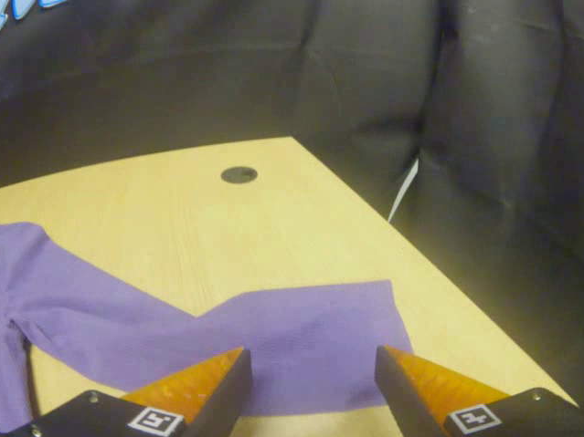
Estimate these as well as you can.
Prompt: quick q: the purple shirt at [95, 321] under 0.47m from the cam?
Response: Yes

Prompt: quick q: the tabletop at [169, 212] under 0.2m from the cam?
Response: No

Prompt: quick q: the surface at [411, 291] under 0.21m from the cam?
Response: No

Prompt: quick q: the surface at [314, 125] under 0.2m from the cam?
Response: No

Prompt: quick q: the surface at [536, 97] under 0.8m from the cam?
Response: Yes

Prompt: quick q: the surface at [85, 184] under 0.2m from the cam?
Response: No

